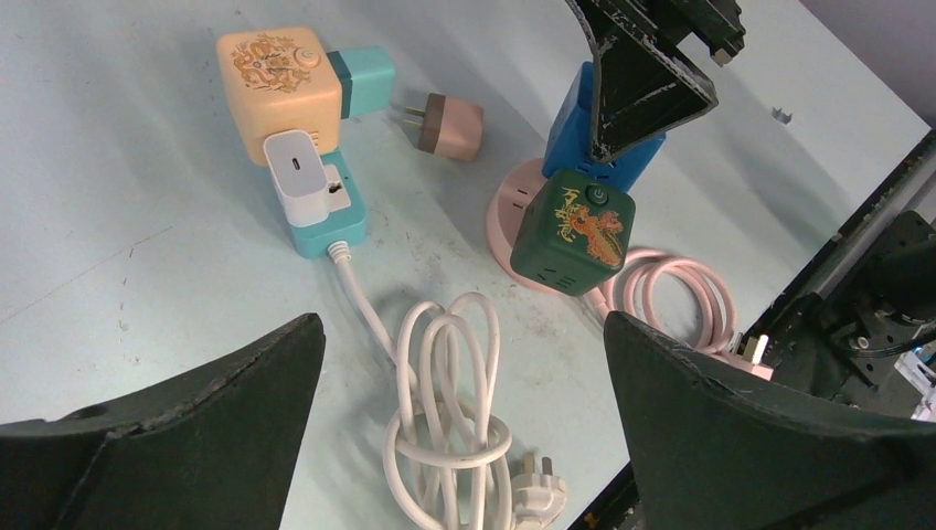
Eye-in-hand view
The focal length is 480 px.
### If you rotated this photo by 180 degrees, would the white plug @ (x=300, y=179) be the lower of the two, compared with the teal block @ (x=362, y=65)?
No.

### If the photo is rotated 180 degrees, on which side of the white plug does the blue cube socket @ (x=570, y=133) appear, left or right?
Left.

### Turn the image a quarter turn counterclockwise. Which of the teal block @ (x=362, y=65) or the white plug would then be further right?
The white plug.

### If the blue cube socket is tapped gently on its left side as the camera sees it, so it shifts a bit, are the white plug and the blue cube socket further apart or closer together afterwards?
Further apart.

